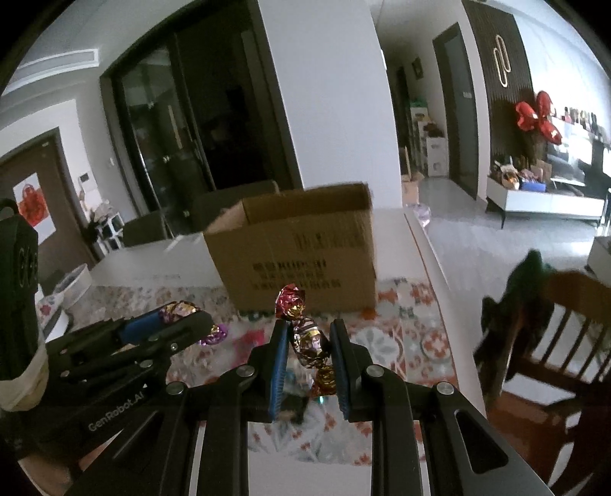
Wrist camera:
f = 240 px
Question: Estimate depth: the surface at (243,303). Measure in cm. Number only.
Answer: 37

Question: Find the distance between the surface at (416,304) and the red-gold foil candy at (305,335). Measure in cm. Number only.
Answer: 27

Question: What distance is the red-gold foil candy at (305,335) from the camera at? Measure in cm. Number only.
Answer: 11

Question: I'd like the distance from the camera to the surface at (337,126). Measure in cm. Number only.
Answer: 114

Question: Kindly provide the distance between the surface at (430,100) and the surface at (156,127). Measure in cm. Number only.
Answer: 363

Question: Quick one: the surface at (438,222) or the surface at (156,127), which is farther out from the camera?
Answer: surface at (438,222)

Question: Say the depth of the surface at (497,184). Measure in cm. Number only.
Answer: 151

